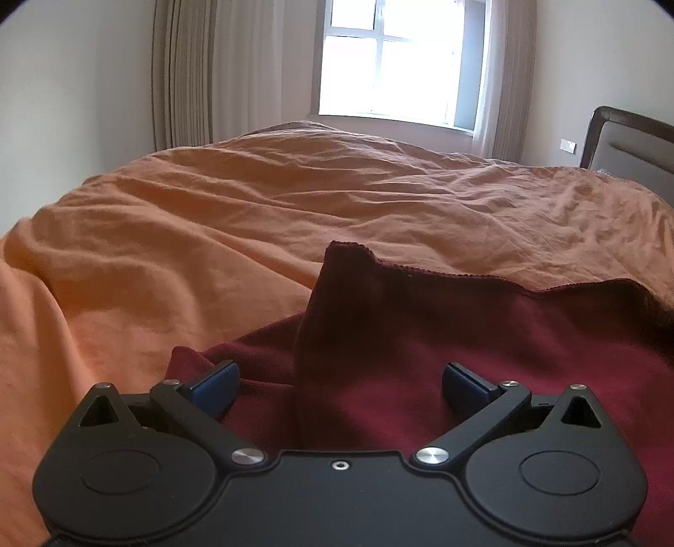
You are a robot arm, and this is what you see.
I'm trying to tell which is farther from the camera, the surface at [584, 455] or the surface at [444, 35].
1: the surface at [444, 35]
2: the surface at [584, 455]
1
I'm trying to tell which is farther from the camera, the surface at [362, 62] or the surface at [359, 286].
1: the surface at [359, 286]
2: the surface at [362, 62]
2
I'm trying to tell which is farther from the camera, the surface at [553, 195] or the surface at [272, 286].
1: the surface at [272, 286]
2: the surface at [553, 195]
2
Say the depth of the surface at [228, 100].
1: 2102mm
2: 3877mm
3: 1140mm
1
Judging from the image, how far is the surface at [359, 286] from the surface at [228, 100]?
1: 2644mm
2: 1389mm
3: 5033mm
1
Taking depth into account, what's the distance between the surface at [553, 195] and the surface at [444, 35]?
1: 3111mm
2: 1606mm
1
